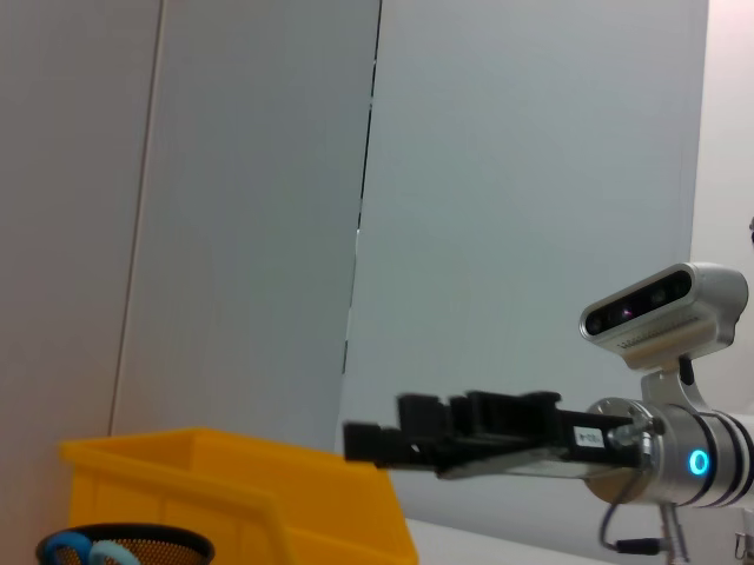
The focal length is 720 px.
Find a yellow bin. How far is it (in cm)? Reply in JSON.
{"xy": [271, 503], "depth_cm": 41.3}
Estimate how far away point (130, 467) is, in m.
0.470
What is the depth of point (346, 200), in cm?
90.5
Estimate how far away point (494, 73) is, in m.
0.887
